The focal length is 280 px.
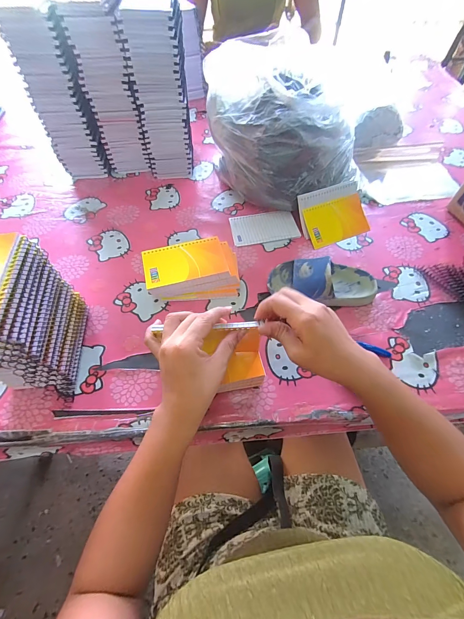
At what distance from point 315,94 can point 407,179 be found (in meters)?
0.43

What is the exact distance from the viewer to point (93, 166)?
649mm

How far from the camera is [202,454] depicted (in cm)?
51.8

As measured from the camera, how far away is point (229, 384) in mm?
372

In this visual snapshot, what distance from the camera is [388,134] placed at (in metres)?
0.65

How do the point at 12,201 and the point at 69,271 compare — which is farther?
the point at 12,201

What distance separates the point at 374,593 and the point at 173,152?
72.6 cm

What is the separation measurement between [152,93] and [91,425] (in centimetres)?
58.8

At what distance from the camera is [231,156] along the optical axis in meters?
0.55

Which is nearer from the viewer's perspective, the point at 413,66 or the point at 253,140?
the point at 253,140

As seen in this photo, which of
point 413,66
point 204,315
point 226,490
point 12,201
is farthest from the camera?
point 413,66

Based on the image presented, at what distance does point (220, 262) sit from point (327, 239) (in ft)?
0.75

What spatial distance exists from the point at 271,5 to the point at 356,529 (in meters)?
1.56

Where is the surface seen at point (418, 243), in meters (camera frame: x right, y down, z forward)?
(0.365, -0.129, 0.555)

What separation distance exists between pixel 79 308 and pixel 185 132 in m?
0.42

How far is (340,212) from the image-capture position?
56.6cm

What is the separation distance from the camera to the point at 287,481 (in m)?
0.50

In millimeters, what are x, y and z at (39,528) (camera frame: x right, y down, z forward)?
(-700, 798, 1032)

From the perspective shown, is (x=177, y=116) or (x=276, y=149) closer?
(x=276, y=149)

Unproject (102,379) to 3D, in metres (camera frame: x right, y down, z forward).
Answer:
(-0.192, 0.104, 0.421)

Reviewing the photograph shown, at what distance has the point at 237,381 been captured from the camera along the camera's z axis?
14.73 inches

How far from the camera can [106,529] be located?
0.28m

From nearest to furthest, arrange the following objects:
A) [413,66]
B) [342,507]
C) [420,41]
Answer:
[342,507]
[413,66]
[420,41]
